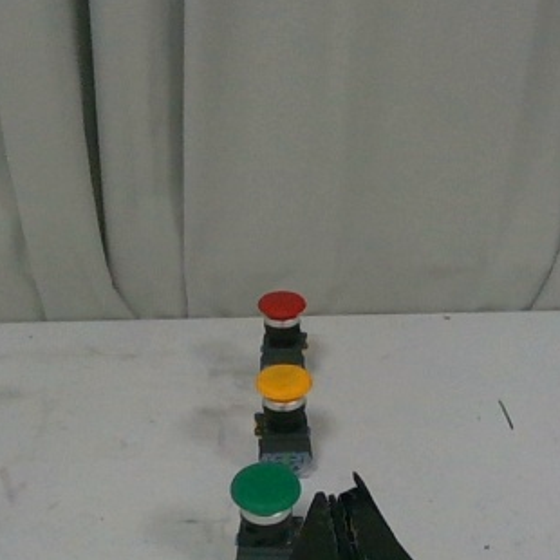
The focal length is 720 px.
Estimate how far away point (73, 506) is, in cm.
48.9
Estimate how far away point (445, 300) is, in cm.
68.1
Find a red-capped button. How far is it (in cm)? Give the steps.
Location: (279, 304)
Opposite edges: (259, 306), (306, 306)
Size in pixels = 306 − 259 = 47 px
Physical size ≈ 3.7 cm
Distance from the camera = focal length × physical size / size in pixels = 720 × 3.7 / 47 = 56.7 cm
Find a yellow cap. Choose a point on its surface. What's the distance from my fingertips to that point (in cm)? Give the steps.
Where the fingertips would meet: at (306, 506), depth ≈ 10.0 cm
Yellow cap: at (282, 382), depth ≈ 47.3 cm
Ahead = object depth − fingertip depth = 47.3 − 10.0 = 37.3 cm
Right of the fingertips ≈ 1.3 cm
Down from the fingertips ≈ 0.2 cm
Total distance = √(ahead² + right² + down²) = √(37.3² + 1.3² + 0.2²) = 37.3 cm
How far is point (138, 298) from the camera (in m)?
0.683
